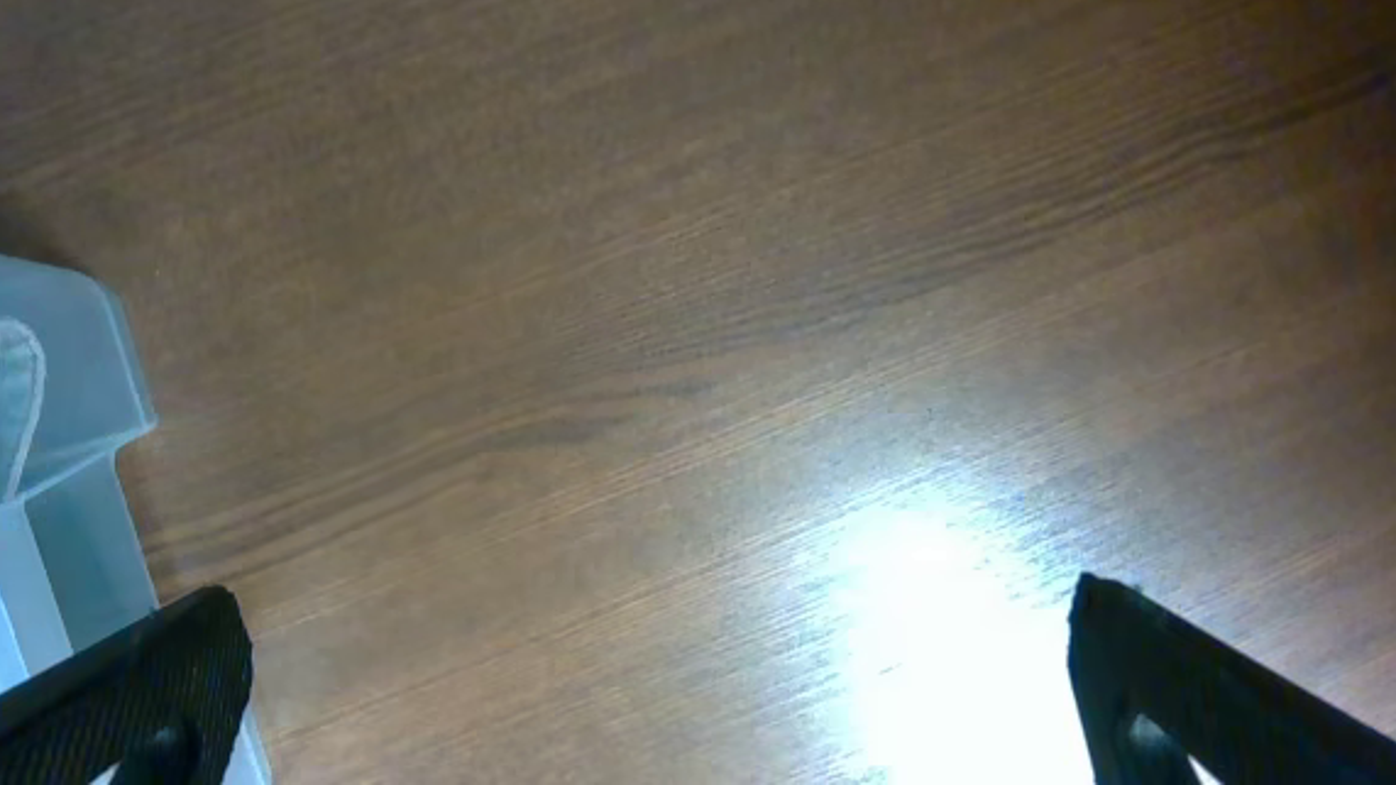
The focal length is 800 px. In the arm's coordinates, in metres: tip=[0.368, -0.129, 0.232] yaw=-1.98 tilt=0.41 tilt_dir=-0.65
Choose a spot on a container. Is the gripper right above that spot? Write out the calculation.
Container: at (33, 563)
Going straight down, the gripper lands at: (568, 406)
Error right in the image ~ -0.145 m
Error up in the image ~ -0.029 m
Image right, in the arm's axes = (cos(yaw), sin(yaw)) = (cos(-1.98), sin(-1.98)) = (-0.398, -0.917)
Image up, in the arm's axes = (-sin(yaw), cos(yaw)) = (0.917, -0.398)
Move = error right * image right + error up * image up = -0.145 * (-0.398, -0.917) + (-0.029) * (0.917, -0.398) = (0.031, 0.145) m
Goal = tip + move = (0.368, -0.129) + (0.031, 0.145) = (0.399, 0.016) m
Length of the move = sqrt(0.031**2 + 0.145**2) = 0.148 m
Lined up (within 0.02 m)? 0.148 >= 0.02, so no
